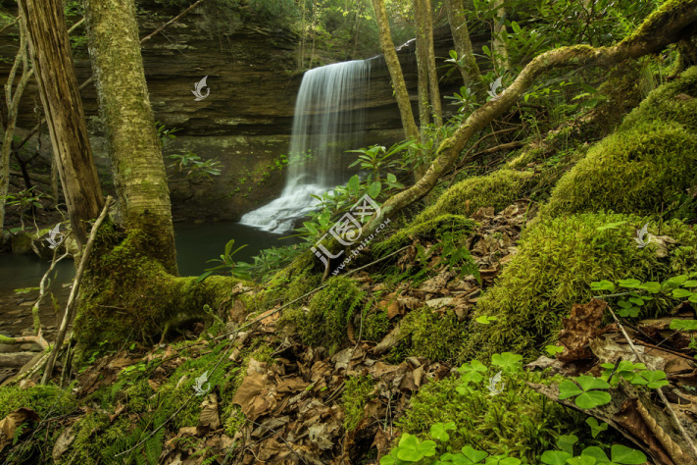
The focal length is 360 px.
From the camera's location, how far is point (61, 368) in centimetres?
337

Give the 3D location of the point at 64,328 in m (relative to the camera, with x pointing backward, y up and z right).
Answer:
(-2.90, -0.78, -2.31)

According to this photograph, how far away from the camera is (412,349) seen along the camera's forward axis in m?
1.78

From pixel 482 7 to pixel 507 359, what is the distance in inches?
159

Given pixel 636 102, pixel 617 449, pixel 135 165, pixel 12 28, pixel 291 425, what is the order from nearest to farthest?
1. pixel 617 449
2. pixel 291 425
3. pixel 636 102
4. pixel 135 165
5. pixel 12 28

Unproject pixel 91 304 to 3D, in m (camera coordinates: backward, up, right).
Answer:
(-3.32, -0.67, -2.38)

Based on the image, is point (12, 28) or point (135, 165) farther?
point (12, 28)

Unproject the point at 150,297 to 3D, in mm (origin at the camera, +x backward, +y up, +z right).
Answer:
(-3379, -617, -1874)

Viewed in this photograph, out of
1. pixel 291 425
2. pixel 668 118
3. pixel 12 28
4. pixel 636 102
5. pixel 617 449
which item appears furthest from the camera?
pixel 12 28

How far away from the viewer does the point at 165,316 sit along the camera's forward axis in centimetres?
341

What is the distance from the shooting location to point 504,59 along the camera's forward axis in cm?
401

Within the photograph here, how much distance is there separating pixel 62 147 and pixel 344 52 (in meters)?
20.8

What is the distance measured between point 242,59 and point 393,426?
19.1 metres

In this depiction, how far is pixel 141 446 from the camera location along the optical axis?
6.76ft

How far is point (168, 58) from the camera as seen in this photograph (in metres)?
16.2

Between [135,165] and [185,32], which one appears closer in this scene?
[135,165]

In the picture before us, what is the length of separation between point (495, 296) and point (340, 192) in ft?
8.07

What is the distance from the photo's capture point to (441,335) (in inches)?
67.7

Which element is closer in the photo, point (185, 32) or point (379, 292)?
point (379, 292)

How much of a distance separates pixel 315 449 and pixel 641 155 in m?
2.27

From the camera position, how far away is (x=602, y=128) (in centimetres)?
311

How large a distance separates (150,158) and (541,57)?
358 centimetres

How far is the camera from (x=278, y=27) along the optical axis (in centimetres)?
1796
